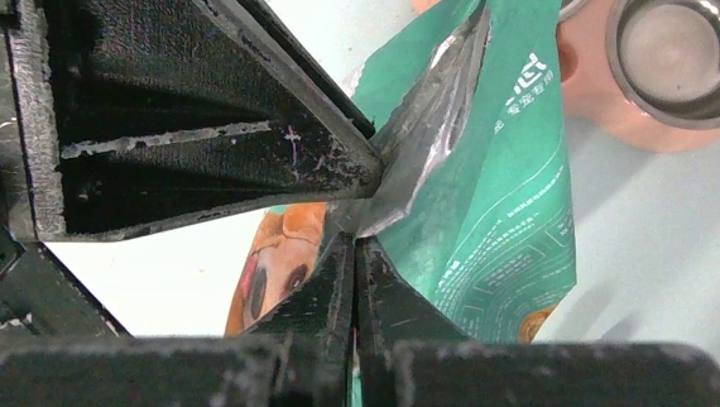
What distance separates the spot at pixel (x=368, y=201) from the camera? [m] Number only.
0.149
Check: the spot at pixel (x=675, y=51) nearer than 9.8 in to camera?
no
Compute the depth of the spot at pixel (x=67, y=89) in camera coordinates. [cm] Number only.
10.4
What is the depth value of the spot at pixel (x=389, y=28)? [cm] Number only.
46.8
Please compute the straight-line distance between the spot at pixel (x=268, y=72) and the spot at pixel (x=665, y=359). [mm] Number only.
99
